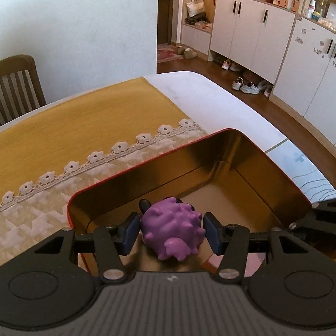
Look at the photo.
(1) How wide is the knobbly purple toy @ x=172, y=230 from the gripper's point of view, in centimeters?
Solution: about 4.5 cm
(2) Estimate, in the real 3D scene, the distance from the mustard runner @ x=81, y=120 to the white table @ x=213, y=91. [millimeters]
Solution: about 252 mm
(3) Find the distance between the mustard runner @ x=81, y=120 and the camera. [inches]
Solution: about 11.3 in
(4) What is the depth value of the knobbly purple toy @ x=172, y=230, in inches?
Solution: about 5.2 in
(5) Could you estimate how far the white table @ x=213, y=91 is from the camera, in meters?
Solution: about 0.365 m
